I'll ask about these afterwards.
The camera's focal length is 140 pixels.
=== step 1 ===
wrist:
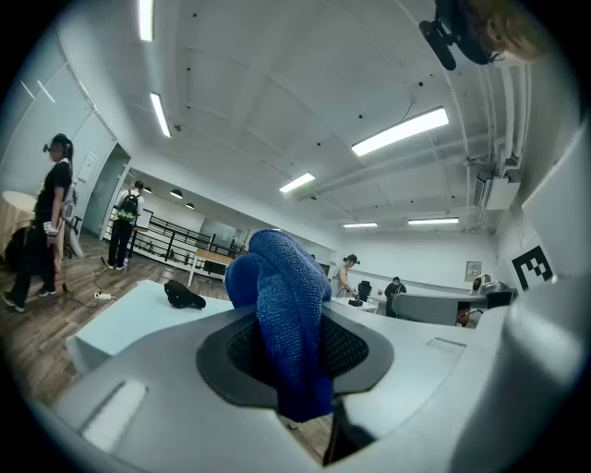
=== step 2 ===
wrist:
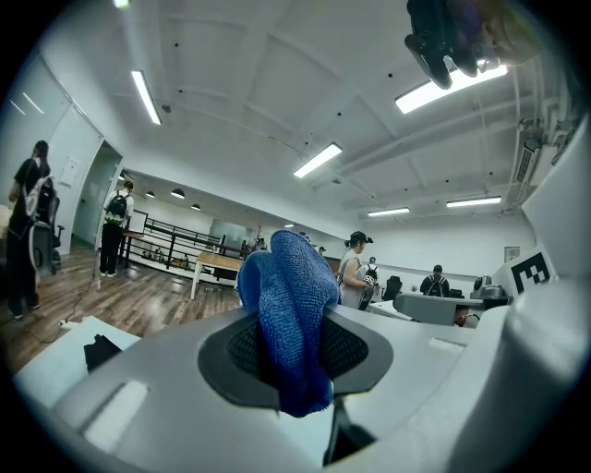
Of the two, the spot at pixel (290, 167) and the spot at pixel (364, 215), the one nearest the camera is the spot at pixel (290, 167).
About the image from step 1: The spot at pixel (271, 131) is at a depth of 2.69 m.
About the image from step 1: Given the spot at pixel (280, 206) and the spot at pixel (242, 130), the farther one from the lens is the spot at pixel (280, 206).
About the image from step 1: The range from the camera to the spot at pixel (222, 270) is 4.03 m.
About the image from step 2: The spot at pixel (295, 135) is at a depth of 2.66 m.
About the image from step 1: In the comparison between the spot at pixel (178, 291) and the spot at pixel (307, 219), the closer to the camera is the spot at pixel (178, 291).
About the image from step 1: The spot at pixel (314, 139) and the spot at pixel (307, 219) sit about 3.21 m from each other.
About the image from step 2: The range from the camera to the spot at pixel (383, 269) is 4.53 m.
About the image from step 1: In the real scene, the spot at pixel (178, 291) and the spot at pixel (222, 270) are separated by 3.85 m, point to point.
